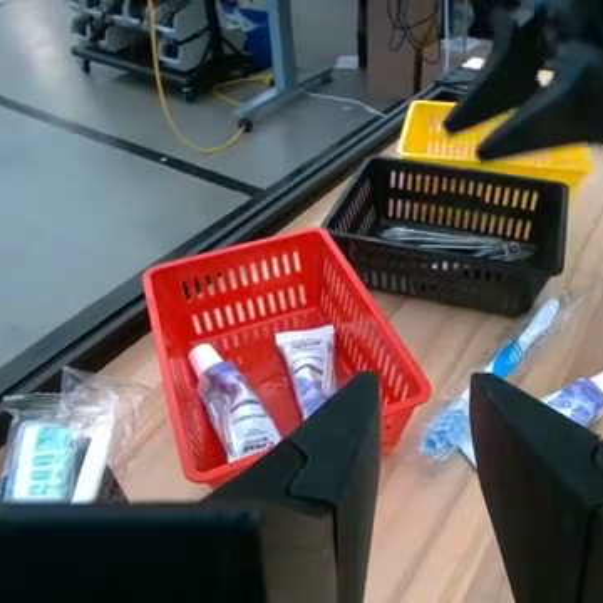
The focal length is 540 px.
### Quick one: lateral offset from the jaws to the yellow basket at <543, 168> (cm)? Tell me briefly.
For the yellow basket at <543, 168>: 11 centimetres to the right.

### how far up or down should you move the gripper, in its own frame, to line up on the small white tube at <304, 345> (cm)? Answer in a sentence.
In the end effector's frame, the vertical correction needed to align with the small white tube at <304, 345> is 8 centimetres down.

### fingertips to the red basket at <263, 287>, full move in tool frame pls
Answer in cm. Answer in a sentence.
The hand-frame displacement from the fingertips to the red basket at <263, 287> is 8 centimetres to the left, 5 centimetres down and 23 centimetres forward.

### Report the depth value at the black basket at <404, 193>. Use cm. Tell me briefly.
Estimated at 43 centimetres.

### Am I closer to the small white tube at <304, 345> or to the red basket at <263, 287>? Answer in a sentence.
The small white tube sits closer.

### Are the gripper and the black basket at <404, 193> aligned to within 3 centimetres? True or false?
True.

